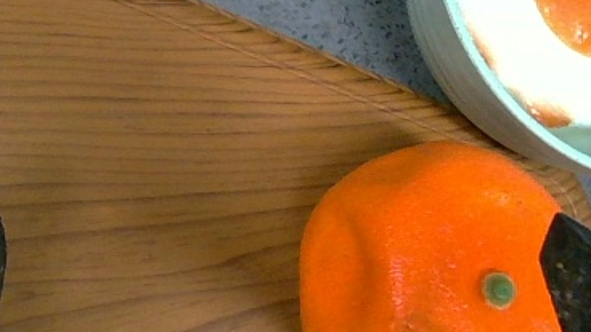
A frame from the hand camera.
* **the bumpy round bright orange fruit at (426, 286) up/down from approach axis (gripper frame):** down by 37mm
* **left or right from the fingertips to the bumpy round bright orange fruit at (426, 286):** right
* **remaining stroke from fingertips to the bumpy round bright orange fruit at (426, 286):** 26mm
